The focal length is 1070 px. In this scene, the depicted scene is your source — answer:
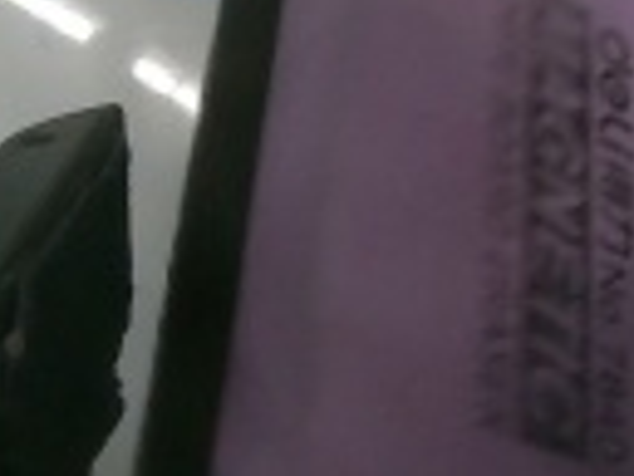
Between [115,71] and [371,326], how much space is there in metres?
0.075

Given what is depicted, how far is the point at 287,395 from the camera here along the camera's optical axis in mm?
80

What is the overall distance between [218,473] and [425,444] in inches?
0.61

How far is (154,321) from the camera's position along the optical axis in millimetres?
114

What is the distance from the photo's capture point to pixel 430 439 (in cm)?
8.3

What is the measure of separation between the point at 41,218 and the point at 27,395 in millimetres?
13

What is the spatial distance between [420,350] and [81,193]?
29 mm

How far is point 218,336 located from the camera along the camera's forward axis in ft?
0.282

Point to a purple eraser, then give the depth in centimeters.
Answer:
[484,282], 8.9 centimeters

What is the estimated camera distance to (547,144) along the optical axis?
96 millimetres

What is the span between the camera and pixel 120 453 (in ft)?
0.340

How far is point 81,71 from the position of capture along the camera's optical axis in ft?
0.474

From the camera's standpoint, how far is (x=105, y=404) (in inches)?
3.60

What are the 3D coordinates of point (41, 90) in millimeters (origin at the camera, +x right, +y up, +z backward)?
(-37, 20, -143)

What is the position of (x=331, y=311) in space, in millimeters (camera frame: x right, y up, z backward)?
(1, -5, -82)
